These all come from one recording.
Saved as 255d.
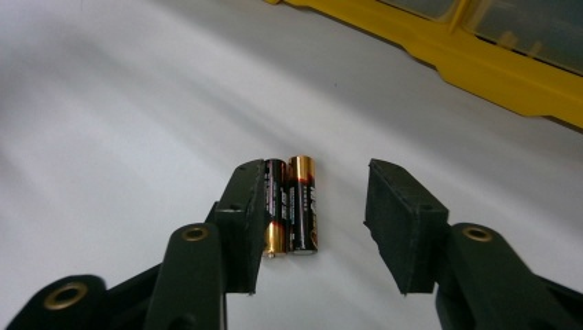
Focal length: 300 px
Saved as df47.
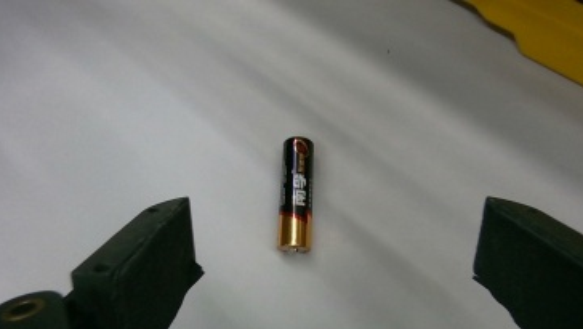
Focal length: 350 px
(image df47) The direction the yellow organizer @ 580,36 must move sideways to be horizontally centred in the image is left.
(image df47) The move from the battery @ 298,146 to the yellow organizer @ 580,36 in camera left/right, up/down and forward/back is 0.123 m to the right, 0.048 m up and 0.004 m back.
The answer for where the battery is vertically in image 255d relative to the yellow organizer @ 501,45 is down.
